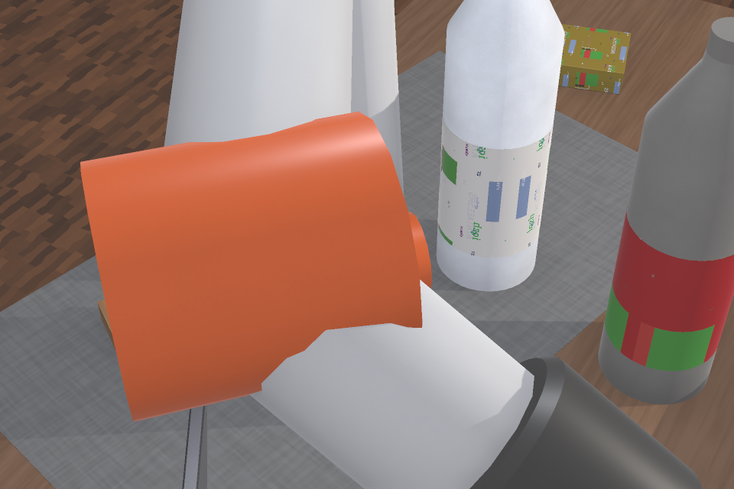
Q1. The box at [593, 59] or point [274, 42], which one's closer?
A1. point [274, 42]

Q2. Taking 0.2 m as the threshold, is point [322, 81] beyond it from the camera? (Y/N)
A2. Y

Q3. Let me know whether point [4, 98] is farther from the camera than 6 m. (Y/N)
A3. N

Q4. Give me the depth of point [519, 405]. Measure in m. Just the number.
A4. 0.257

